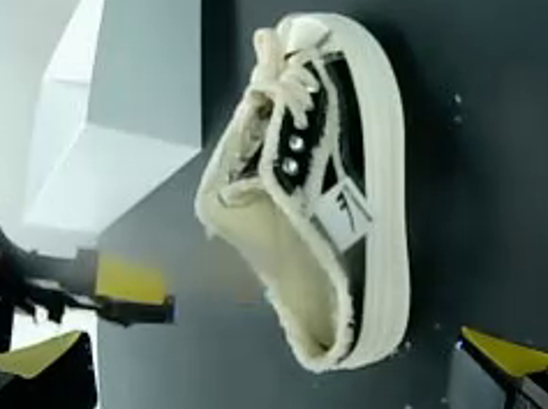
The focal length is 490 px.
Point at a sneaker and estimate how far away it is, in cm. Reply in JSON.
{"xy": [308, 202], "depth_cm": 28.5}
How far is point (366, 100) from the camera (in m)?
0.32
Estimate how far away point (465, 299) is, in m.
0.26
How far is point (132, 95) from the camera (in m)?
0.53
